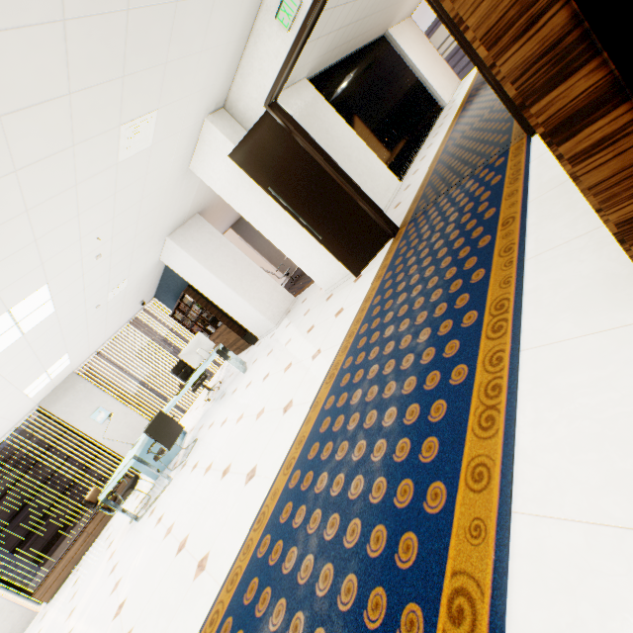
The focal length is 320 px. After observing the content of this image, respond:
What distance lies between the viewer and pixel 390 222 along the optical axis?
15.5ft

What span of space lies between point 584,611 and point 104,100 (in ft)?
12.9

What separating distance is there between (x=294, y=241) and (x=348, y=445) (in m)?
3.72

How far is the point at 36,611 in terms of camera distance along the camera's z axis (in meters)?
6.52

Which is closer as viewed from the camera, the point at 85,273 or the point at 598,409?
the point at 598,409

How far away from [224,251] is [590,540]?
23.7 feet

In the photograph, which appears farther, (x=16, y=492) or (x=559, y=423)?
(x=16, y=492)

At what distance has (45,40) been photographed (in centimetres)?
188

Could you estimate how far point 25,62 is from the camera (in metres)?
1.88

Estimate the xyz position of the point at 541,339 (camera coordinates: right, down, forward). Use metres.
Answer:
(1.07, 0.11, 1.51)

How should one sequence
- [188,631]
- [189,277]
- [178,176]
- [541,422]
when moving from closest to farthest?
1. [541,422]
2. [188,631]
3. [178,176]
4. [189,277]

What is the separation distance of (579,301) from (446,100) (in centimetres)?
1240

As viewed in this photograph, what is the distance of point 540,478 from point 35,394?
9.00 m

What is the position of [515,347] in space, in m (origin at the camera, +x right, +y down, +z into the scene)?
(1.00, 0.16, 1.58)

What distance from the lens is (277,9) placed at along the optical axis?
340 cm

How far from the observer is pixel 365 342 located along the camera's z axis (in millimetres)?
3002

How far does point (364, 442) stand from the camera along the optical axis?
2006 mm

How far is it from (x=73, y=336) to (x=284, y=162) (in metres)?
5.35

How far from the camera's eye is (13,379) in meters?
5.23

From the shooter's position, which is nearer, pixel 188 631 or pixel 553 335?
pixel 553 335

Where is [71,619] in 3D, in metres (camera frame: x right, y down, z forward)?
(-3.39, 4.20, 4.38)

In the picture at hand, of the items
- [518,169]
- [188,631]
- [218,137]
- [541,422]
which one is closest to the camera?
[541,422]

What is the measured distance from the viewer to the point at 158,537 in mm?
3869
